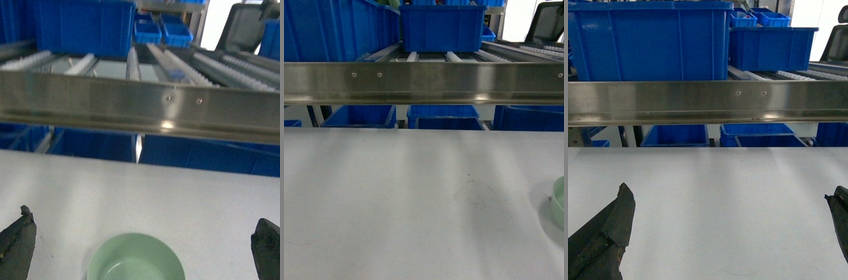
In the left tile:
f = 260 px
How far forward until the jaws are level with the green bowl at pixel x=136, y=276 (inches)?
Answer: 6.3 inches.
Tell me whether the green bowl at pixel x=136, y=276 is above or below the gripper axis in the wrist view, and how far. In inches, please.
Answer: Down: 9.7 inches.
